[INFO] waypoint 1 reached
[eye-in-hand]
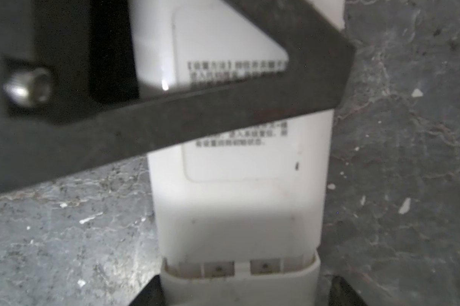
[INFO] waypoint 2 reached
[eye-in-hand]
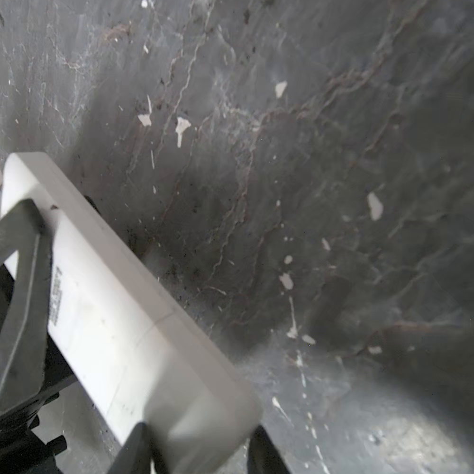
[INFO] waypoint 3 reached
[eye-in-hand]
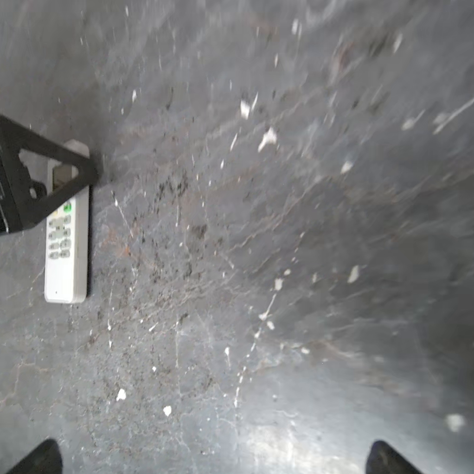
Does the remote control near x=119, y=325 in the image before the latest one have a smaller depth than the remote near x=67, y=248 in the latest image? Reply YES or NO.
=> YES
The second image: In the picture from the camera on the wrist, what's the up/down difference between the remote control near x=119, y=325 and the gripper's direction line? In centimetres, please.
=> 2.9 centimetres up
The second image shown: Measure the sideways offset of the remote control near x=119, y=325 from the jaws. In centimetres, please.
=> 2.3 centimetres left
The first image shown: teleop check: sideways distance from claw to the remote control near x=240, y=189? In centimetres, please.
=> 0.2 centimetres left
